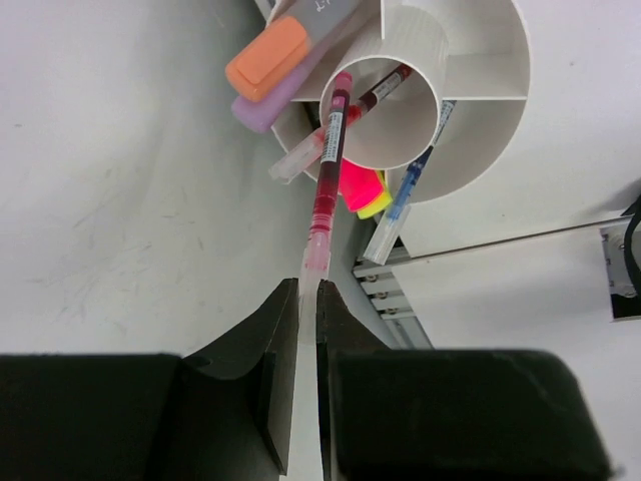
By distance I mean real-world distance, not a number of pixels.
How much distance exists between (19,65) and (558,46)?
329 mm

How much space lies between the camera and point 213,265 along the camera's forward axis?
31.4cm

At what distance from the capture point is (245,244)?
351 mm

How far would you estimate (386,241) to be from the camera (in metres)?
0.258

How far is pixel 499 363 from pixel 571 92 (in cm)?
30.8

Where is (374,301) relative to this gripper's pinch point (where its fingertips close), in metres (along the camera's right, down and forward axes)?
(0.068, 0.056, 0.335)

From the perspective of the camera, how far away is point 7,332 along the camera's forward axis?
19.2 cm

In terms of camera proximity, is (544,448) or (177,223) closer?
(544,448)

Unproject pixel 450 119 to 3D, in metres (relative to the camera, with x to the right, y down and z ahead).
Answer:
(0.085, -0.082, 0.265)

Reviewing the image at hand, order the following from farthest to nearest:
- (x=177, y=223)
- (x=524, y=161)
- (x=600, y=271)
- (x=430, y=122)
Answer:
(x=600, y=271) > (x=524, y=161) > (x=177, y=223) > (x=430, y=122)

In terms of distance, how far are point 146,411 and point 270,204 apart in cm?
36.4

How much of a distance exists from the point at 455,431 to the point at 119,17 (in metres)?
0.340

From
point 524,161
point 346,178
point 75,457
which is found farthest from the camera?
point 524,161

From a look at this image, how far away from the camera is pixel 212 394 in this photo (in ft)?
0.145

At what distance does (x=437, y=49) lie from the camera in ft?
0.701

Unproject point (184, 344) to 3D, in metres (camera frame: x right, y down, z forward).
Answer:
(-0.099, 0.073, 0.278)

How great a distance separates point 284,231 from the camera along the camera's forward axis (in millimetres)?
401

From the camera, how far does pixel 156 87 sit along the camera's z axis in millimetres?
295

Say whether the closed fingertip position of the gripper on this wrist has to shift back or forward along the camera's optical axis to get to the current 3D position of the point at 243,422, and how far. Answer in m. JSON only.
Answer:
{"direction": "back", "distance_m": 0.096}

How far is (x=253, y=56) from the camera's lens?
195 millimetres

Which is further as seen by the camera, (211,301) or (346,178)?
(211,301)

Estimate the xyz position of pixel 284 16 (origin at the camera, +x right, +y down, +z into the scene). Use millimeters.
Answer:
(-20, -117, 203)

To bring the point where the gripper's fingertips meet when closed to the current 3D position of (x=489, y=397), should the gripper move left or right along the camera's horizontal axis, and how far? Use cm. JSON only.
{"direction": "right", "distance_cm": 2.0}

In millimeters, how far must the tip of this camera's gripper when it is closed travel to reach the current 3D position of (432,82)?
114

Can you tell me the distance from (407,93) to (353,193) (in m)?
0.073

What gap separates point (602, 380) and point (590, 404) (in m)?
0.053

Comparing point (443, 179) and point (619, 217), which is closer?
point (443, 179)
